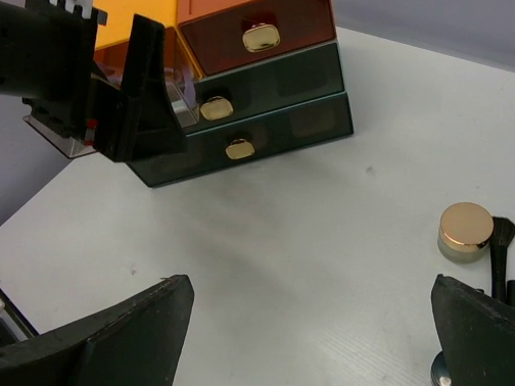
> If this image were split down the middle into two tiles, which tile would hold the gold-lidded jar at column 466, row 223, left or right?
right
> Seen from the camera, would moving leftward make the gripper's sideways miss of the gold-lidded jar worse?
yes
